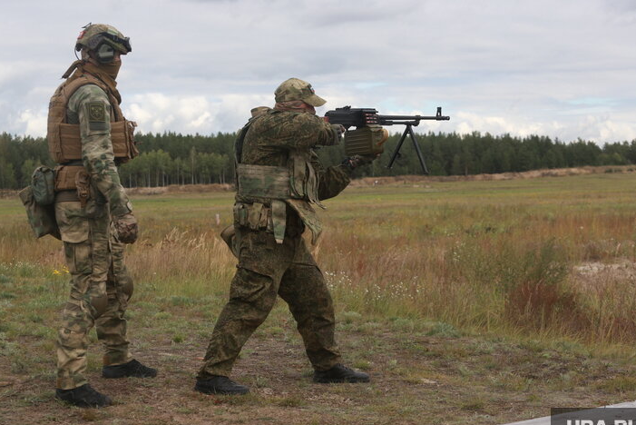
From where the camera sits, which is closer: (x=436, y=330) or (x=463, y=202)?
(x=436, y=330)

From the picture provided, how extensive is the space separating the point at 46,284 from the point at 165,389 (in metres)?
5.36

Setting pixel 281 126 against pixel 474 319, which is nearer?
pixel 281 126

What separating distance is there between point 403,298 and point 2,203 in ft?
190

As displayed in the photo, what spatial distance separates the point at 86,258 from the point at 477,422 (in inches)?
109

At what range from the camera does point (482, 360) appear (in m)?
6.34

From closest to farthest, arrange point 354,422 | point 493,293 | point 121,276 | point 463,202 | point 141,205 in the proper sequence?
point 354,422, point 121,276, point 493,293, point 463,202, point 141,205

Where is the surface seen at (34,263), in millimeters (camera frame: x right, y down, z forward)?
(-4736, 858, 11966)

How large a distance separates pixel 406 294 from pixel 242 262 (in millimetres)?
4183

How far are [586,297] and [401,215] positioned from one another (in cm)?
1857

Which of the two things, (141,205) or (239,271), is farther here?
(141,205)

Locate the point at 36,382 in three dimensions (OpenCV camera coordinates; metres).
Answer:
(-2.09, 1.26, 5.30)

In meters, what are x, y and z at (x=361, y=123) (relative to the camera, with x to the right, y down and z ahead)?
(0.34, -0.70, 5.66)

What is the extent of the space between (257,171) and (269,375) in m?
1.73

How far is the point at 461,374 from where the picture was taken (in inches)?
233

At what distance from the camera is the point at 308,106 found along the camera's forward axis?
16.9ft

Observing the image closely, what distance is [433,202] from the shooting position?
129 feet

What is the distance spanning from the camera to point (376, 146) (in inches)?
210

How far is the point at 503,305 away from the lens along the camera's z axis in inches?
327

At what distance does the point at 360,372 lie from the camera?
18.4 ft

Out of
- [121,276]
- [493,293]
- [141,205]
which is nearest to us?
[121,276]

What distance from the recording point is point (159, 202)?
55.9m

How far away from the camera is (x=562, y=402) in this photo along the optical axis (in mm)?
5040
